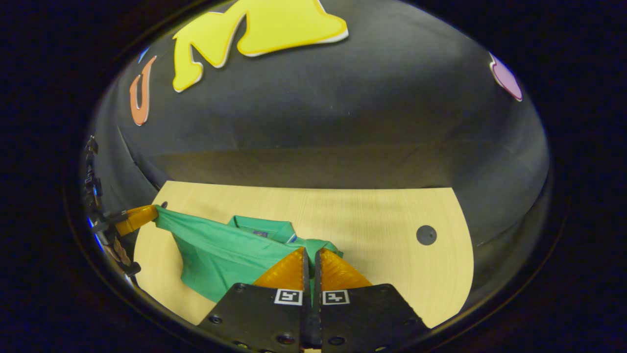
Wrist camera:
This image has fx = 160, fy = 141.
The depth of the collar near 264,227 is 32.7 cm.
The collar near 264,227 and the counter near 372,220 are 24.0 cm apart.
From the viewpoint of this photo, the spot at pixel 313,226 is 32.6 cm away.
Straight-line distance, the spot at pixel 368,189 to the spot at pixel 230,197: 38.0 cm.
Of the spot at pixel 199,109 and the counter near 372,220, the more remote from the camera is the counter near 372,220.
As for the spot at pixel 368,189 and the spot at pixel 364,87, the farther away is the spot at pixel 368,189.
The z-distance from the camera to the spot at pixel 334,278 is 8.5 cm.
